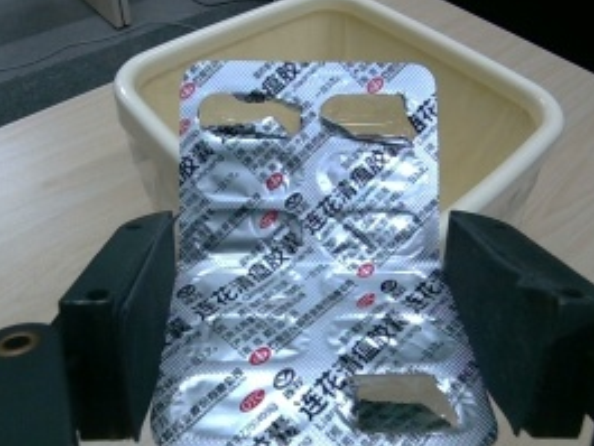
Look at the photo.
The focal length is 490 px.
From where this photo was taken, how far away is the point at (305, 321)? 9.4cm
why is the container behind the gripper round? it isn't, it has straight sides and rounded corners
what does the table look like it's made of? light wood or wood laminate
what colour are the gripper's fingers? black
i need the depth for the point at (126, 113) 20.0cm
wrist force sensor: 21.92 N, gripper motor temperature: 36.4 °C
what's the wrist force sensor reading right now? the wrist force sensor reads 21.92 N.
Which is farther away in this picture, the point at (10, 191) or the silver foil blister pack at (308, 258)? the point at (10, 191)
